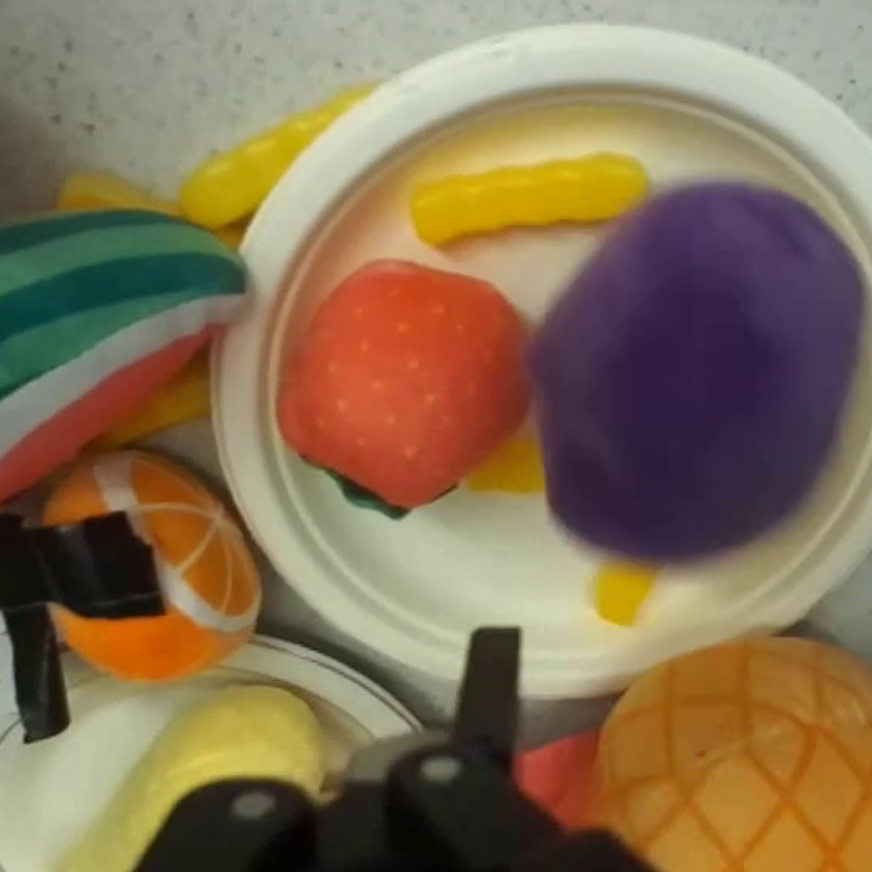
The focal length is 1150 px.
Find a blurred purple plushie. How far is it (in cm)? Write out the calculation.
Location: (699, 372)
Endpoints: (646, 561), (734, 183)
Size in the image = √((734 − 646)² + (561 − 183)²) = 388 px
Real size ≈ 9.2 cm
Distance from the camera = focal length × real size ÷ size in the image = 1150 × 9.2 ÷ 388 = 27.3 cm
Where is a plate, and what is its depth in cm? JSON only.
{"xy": [483, 585], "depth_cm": 31.6}
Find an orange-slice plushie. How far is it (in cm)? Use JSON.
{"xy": [208, 561], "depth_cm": 26.4}
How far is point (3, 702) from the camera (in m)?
0.303
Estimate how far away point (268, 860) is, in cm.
10.4
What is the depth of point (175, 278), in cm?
22.7
